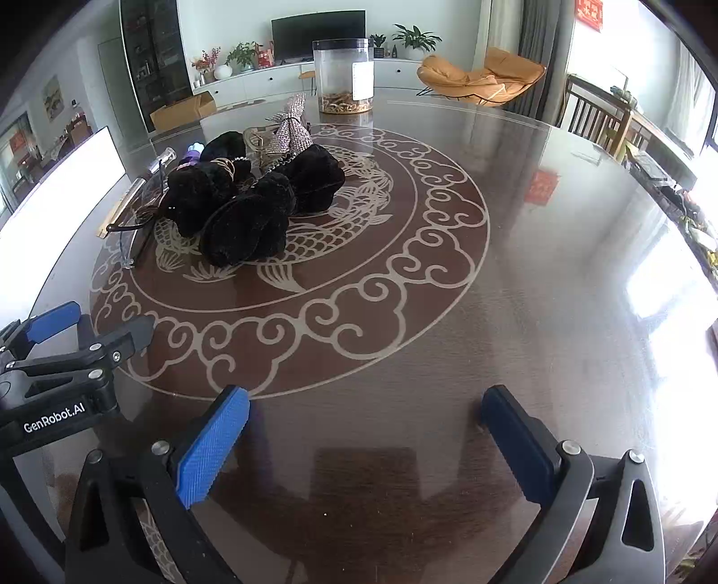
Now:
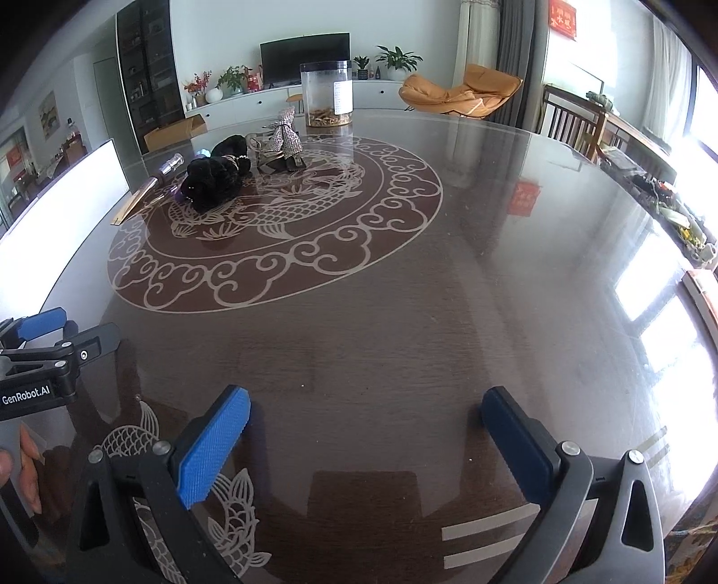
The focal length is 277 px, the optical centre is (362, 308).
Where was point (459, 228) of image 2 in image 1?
[512, 281]
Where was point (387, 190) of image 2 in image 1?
[422, 215]
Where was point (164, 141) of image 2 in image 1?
[170, 122]
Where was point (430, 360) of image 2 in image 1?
[470, 483]
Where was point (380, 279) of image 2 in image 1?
[419, 369]
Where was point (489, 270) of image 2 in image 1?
[545, 349]
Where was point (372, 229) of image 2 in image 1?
[407, 282]
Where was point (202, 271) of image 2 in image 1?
[191, 332]
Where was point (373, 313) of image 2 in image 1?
[408, 423]
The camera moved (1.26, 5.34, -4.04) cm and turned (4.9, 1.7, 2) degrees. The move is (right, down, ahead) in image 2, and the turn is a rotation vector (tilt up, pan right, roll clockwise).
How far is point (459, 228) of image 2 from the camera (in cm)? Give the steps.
Same point in image 1: (512, 281)
Lens distortion: too large to triangulate
Estimated depth ≈ 19.3 cm
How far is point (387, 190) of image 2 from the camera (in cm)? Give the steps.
Same point in image 1: (422, 215)
Lens distortion: too large to triangulate
Estimated depth ≈ 22.8 cm
